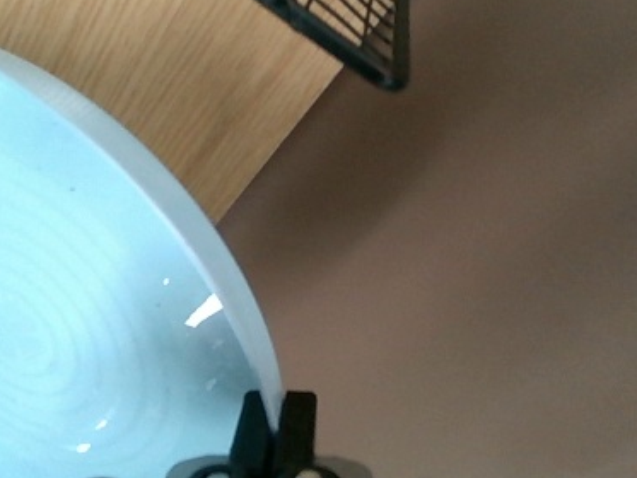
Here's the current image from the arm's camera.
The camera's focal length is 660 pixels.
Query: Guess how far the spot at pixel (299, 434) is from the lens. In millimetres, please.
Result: 141
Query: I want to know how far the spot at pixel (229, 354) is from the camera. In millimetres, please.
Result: 158
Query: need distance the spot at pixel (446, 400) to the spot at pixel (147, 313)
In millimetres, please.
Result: 402
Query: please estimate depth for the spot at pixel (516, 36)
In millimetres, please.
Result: 353
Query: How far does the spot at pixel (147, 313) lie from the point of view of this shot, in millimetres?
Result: 163
